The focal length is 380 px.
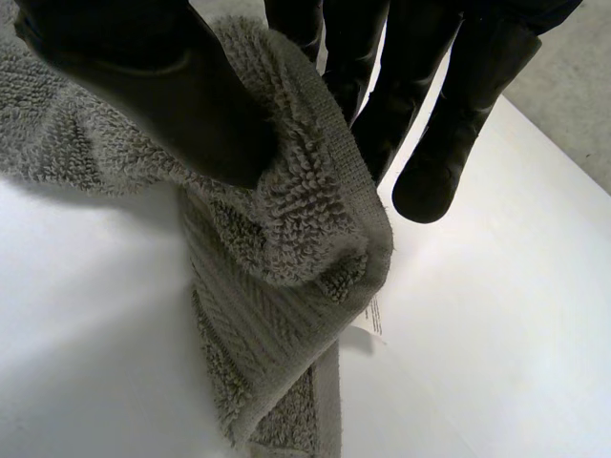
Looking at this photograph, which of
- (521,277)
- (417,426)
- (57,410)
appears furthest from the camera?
(521,277)

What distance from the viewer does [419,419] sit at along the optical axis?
17.5 cm

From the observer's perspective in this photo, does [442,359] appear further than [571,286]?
No

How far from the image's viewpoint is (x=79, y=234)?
14.4cm

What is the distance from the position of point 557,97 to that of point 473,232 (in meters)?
0.417

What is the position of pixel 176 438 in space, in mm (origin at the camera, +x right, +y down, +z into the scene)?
(-42, 72, 126)

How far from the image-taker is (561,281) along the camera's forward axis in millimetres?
302

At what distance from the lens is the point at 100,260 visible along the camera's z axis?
14.2 cm

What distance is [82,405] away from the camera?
4.72 inches

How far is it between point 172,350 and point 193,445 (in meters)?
0.033

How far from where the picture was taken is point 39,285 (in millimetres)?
131

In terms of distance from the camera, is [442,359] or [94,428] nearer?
[94,428]

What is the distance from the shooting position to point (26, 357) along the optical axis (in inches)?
4.74

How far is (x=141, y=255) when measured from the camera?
0.489 ft

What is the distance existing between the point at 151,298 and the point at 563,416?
240 millimetres

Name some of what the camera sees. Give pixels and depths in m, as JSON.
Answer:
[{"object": "small white label", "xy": [372, 316], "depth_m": 0.193}]

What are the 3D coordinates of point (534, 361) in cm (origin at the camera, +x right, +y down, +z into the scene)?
(14.5, 8.5, 23.3)

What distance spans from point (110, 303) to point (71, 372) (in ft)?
0.082
